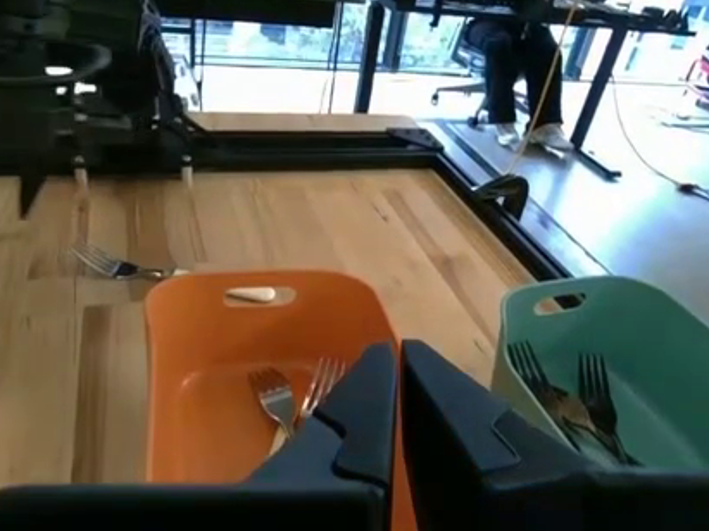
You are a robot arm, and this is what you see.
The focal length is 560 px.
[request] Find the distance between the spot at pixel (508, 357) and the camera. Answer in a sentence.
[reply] I'd say 37.4 centimeters.
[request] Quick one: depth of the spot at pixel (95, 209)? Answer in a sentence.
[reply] Its depth is about 53.9 centimeters.
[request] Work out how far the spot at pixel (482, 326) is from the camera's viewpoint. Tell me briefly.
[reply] Roughly 48.2 centimeters.
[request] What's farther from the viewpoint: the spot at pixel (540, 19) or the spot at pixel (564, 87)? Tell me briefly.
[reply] Looks like the spot at pixel (564, 87).
